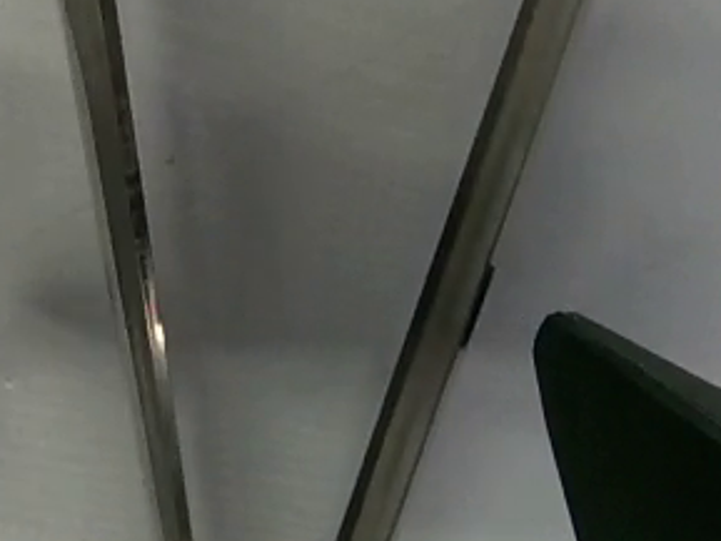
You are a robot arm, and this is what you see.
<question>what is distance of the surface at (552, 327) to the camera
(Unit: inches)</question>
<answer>5.6 in from the camera.</answer>
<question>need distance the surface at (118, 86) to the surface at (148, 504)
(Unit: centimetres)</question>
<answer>7.7 cm</answer>
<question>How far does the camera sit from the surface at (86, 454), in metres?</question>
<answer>About 0.170 m.</answer>
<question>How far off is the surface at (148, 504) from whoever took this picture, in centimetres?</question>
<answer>Roughly 17.5 cm from the viewpoint.</answer>
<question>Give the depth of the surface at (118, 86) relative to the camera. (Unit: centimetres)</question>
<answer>I'd estimate 14.0 cm.</answer>
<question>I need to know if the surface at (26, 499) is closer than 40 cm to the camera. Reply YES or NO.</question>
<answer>YES</answer>
